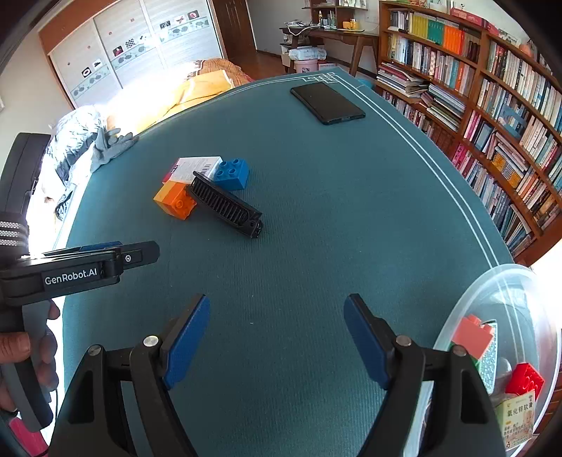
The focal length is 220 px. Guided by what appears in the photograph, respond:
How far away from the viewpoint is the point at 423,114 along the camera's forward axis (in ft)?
3.43

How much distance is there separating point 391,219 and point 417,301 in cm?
8.3

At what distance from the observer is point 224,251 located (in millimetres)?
204

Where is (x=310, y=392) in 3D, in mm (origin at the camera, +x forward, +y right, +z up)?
(129, 25, -111)

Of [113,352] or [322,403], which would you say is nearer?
[113,352]

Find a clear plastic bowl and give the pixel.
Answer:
(516, 292)

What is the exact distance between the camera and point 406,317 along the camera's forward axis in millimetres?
143

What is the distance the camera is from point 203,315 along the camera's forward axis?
0.10 metres

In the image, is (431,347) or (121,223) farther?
(121,223)

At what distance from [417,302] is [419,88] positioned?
157.1 centimetres

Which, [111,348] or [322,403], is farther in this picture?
[111,348]

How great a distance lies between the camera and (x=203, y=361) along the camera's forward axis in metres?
0.15

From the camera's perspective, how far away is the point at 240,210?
0.20 metres

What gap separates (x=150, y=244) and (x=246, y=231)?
0.09 m

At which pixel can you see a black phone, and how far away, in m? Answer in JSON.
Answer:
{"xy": [327, 102], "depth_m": 0.307}

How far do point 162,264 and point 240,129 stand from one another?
23.9 centimetres

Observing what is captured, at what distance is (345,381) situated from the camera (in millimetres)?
129

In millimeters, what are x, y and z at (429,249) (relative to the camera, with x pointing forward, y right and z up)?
(167, 144, -8)

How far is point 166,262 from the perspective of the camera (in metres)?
0.21
